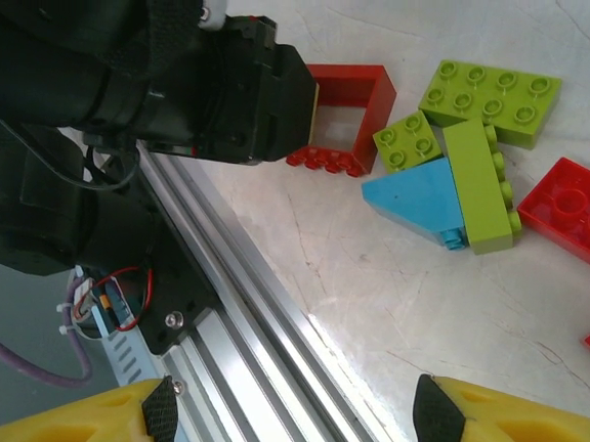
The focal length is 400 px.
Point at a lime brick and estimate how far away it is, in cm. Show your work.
Pixel: (514, 101)
Edges: (428, 87), (548, 114)
Size in pixels = √((548 − 428)² + (114 − 87)²) = 123 px
Real size ≈ 6.3 cm
Distance = focal length × real size / size in pixels = 400 × 6.3 / 123 = 20.5 cm
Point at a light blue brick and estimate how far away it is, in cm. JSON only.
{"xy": [417, 196], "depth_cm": 21.0}
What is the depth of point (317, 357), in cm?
25.2
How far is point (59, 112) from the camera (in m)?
0.139
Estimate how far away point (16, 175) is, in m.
0.220
